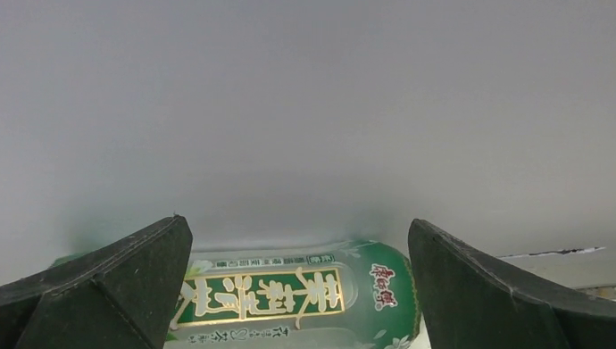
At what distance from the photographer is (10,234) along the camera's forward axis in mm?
185

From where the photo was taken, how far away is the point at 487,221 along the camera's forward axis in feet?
0.815

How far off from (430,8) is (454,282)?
89mm

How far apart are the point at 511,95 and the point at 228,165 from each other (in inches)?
5.03

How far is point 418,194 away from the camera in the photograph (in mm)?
212

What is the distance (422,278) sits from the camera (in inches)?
5.07

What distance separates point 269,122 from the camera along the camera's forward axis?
0.157 m

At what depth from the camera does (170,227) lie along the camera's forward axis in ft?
0.424

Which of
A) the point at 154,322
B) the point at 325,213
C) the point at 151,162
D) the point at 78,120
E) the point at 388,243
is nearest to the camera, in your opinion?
the point at 154,322

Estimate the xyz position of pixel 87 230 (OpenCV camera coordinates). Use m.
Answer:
(-0.110, 0.028, 0.191)

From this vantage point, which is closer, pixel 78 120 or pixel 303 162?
pixel 78 120

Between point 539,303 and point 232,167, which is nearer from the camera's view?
point 539,303

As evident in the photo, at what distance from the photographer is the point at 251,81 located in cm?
14.1

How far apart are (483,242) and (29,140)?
26.7 cm

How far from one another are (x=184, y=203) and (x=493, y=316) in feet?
0.484

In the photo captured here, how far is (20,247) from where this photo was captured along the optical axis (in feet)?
0.632

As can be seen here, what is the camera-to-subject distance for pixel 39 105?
13.5 centimetres

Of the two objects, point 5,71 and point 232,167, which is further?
point 232,167

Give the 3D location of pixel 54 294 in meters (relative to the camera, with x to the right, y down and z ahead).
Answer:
(-0.049, 0.023, 0.074)

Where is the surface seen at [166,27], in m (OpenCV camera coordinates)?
(-0.044, -0.046, 0.121)

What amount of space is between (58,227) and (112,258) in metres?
0.113

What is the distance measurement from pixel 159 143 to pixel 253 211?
6.3 centimetres

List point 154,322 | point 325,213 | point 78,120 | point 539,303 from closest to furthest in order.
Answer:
point 539,303, point 154,322, point 78,120, point 325,213
